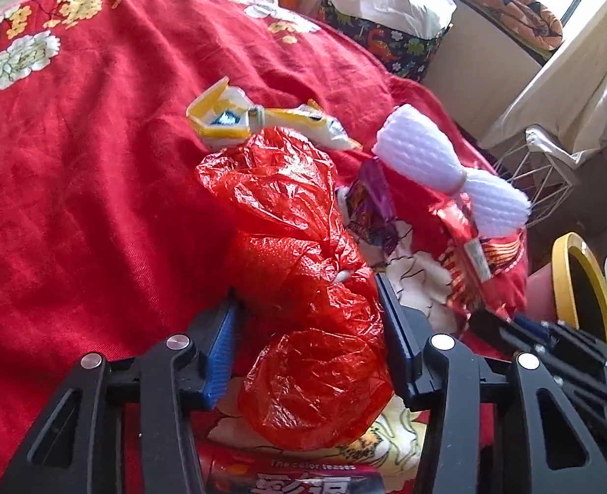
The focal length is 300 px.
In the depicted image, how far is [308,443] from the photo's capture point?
0.088 meters

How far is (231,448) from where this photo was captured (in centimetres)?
9.8

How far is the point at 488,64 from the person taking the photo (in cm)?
100.4

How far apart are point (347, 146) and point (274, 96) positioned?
0.083m

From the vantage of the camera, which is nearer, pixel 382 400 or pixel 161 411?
pixel 161 411

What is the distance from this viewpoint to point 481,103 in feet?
3.758

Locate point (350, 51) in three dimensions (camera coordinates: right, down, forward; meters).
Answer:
(0.058, -0.239, 0.314)

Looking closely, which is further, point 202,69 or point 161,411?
point 202,69

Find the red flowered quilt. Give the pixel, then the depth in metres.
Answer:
(61, 175), 0.125 metres

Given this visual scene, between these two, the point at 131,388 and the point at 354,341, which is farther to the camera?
the point at 354,341

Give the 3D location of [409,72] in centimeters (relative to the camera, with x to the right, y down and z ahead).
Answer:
(40.7, -65.5, 96.5)

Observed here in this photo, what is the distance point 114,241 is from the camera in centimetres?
11.6

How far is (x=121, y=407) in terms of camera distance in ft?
0.218

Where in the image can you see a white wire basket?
(538,175)

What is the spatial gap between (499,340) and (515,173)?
3.973ft

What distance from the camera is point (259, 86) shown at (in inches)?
8.41

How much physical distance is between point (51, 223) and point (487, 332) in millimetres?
244

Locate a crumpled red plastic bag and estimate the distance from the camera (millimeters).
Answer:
(302, 293), 97 millimeters

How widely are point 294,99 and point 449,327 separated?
0.683 ft

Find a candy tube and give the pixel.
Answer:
(302, 490)

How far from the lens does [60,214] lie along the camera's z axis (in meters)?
0.116
